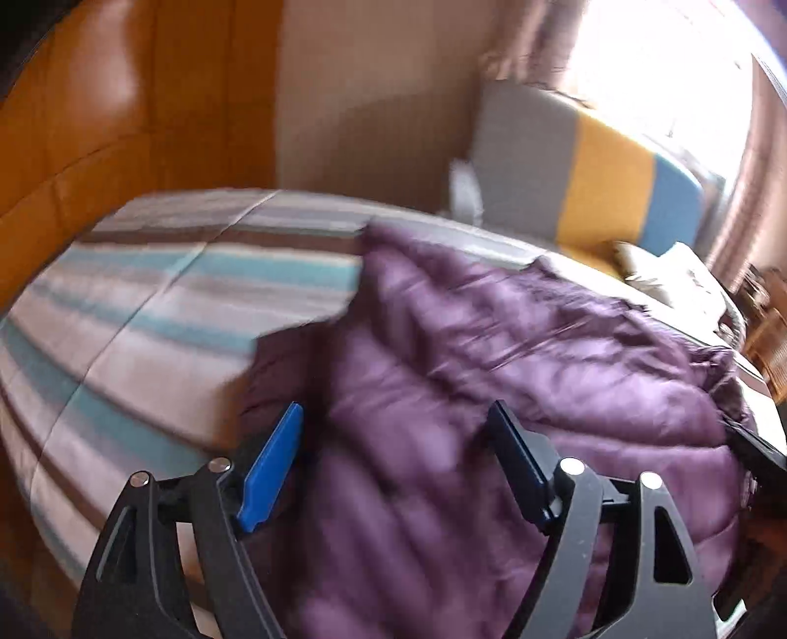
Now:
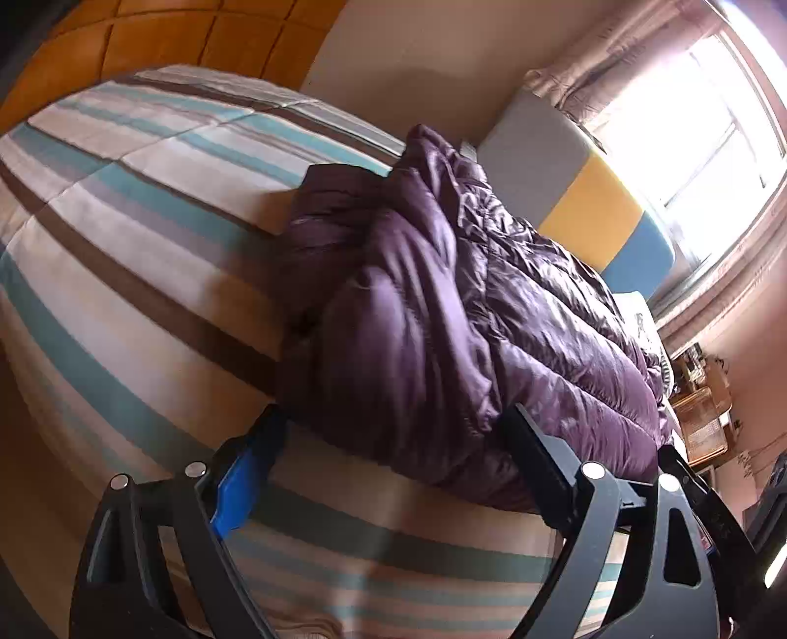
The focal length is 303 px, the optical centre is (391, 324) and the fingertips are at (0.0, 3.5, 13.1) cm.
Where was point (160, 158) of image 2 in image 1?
[119, 364]
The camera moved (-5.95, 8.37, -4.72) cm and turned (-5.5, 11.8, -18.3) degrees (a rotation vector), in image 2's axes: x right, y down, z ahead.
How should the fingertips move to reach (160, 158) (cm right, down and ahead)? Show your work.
In image 1: (119, 364)
Lens distortion: too large to triangulate
Depth: about 16.8 cm
Right of the camera: about -19.4 cm
Down from the camera: about -14.0 cm
Offset = (right, down, depth) - fingertips = (-19.4, -14.0, 16.8) - (0.0, 3.5, 13.1) = (-19.4, -17.5, 3.7) cm
Between the fingers? no
